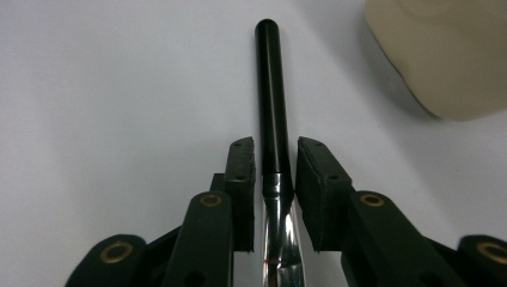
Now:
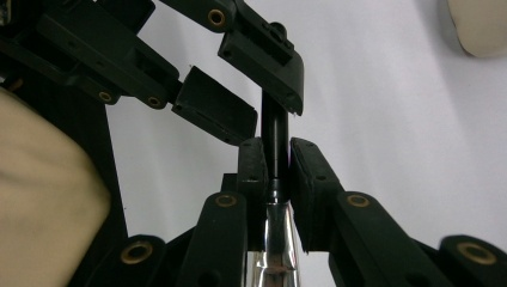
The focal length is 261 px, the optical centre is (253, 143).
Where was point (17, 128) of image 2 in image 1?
out of view
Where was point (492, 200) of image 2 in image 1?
out of view
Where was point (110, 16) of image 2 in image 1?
moved
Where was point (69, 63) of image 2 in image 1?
moved
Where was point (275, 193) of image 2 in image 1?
moved
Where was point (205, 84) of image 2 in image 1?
moved
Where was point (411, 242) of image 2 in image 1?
on the gripper
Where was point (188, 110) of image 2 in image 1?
moved
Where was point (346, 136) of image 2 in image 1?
out of view
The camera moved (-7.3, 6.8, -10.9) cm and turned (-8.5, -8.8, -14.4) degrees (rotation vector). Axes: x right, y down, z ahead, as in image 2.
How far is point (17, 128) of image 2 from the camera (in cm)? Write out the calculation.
In image 1: out of view, so can't triangulate
Depth by eye ≈ 27.9 cm
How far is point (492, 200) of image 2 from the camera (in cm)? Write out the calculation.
In image 1: out of view, so can't triangulate
Depth by eye ≈ 20.0 cm
